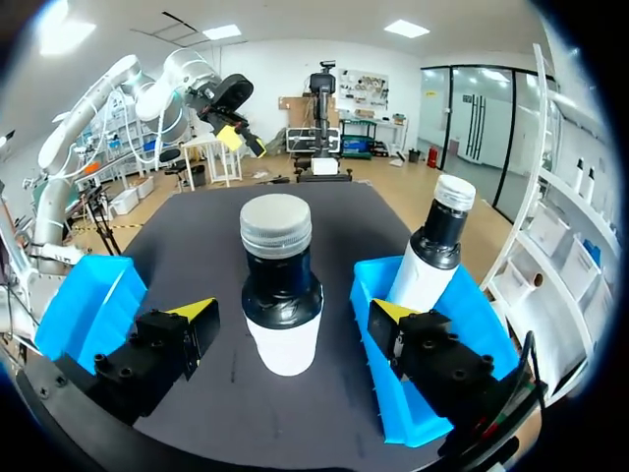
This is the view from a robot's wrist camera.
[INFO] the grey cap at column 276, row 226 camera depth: 101 millimetres
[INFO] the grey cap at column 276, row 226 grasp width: 37 millimetres
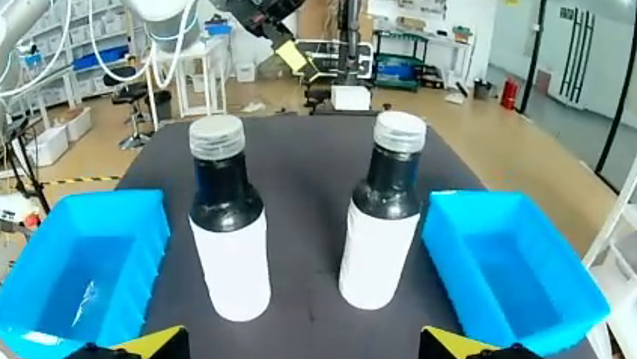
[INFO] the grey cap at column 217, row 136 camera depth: 199 millimetres
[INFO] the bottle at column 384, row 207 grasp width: 58 millimetres
